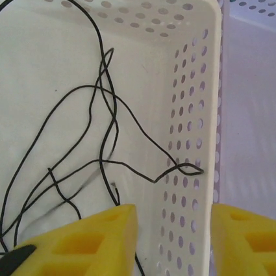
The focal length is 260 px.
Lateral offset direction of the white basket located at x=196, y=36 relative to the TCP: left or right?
Right for the white basket located at x=196, y=36.
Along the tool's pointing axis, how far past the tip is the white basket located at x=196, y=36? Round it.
Around 6 in to go.
